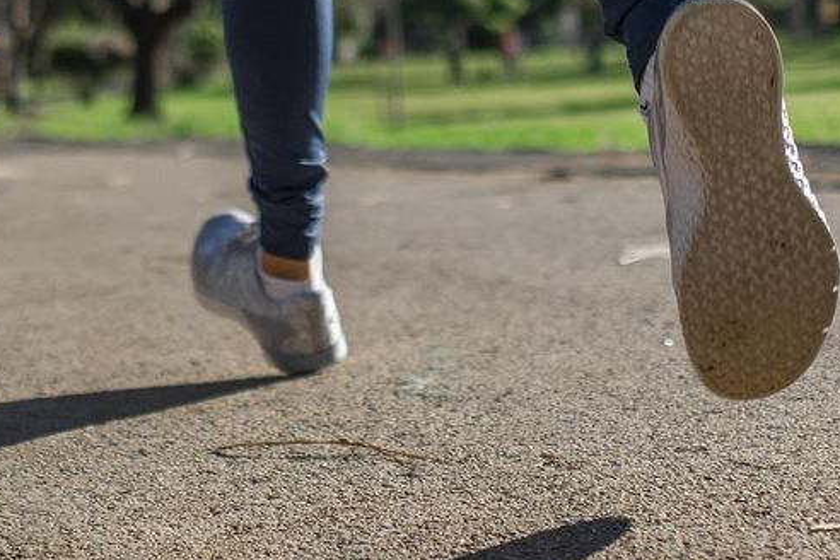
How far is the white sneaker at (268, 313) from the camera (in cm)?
259.0
